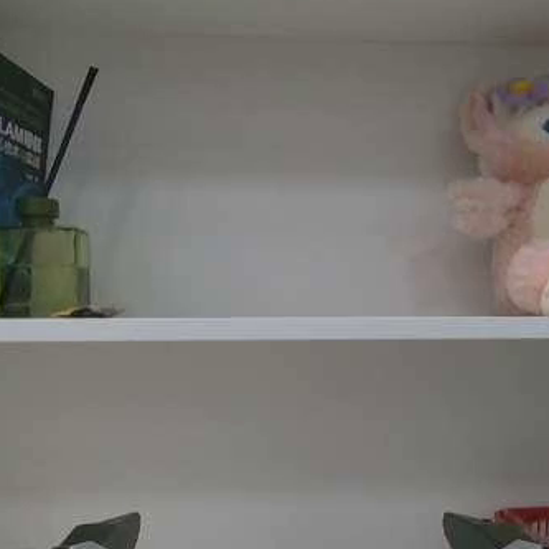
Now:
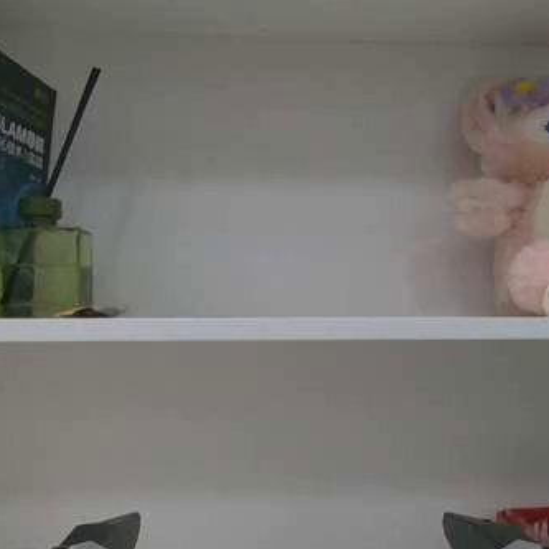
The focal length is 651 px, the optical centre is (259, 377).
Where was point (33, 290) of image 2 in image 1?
[31, 290]
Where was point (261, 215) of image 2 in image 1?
[259, 214]
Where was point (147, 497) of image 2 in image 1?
[146, 496]
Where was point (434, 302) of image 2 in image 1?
[432, 302]
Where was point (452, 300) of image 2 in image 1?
[450, 300]
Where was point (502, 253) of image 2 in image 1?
[499, 252]
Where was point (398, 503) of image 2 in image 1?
[396, 503]
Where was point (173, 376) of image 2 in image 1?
[171, 376]
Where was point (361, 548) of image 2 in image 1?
[360, 548]
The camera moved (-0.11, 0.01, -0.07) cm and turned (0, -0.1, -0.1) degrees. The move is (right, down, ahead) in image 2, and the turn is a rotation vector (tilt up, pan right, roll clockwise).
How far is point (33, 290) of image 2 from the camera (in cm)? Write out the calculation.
Match in image 1: (31, 290)
Lens distortion: small
Without the rotation = (31, 290) rotated by (0, 0.1, 0.1) degrees = (32, 290)
Shift in x = 32 - 33 = -1 px, too small to triangulate
Depth by eye: about 62.2 cm
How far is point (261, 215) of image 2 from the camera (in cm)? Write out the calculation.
Match in image 1: (259, 214)
Lens distortion: small
Without the rotation = (259, 214) rotated by (0, 0.1, 0.1) degrees = (260, 214)
Shift in x = 260 - 261 = -1 px, too small to triangulate
Depth by eye: about 75.9 cm
